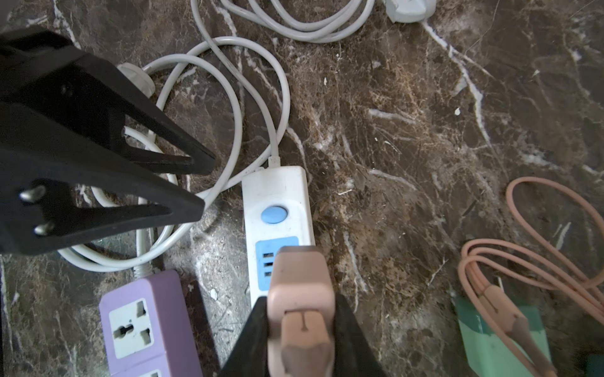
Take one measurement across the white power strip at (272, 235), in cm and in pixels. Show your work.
Actual size ≈ 5.3 cm
Opposite edges: (246, 238), (313, 233)
Apparent size = √((313 - 246)² + (238 - 233)²) = 67 px
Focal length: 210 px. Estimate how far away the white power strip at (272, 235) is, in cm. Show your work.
Depth = focal length × actual size / apparent size = 210 × 5.3 / 67 = 16.6 cm
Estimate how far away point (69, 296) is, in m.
0.208
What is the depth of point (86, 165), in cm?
8.5
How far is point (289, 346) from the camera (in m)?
0.064
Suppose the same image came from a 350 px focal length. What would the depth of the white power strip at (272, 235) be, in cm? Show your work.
Depth = focal length × actual size / apparent size = 350 × 5.3 / 67 = 27.7 cm
